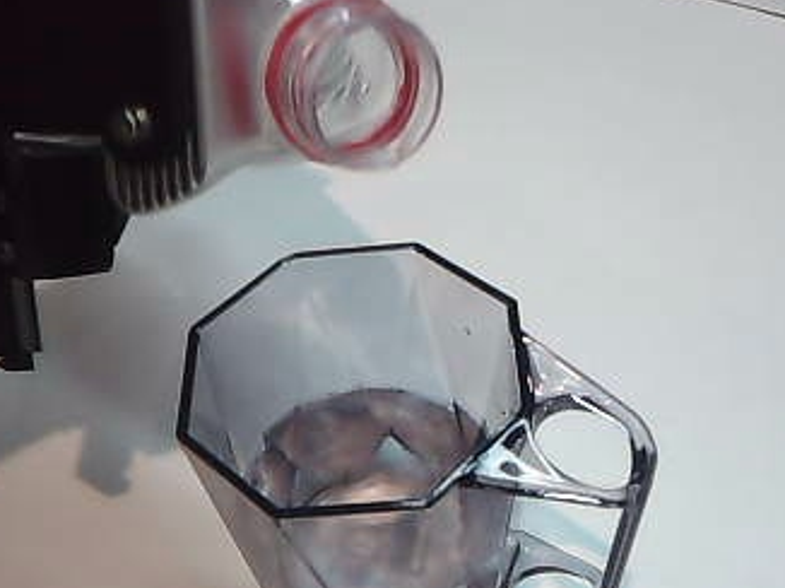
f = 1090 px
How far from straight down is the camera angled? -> 44 deg
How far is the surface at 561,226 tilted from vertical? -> 90 deg
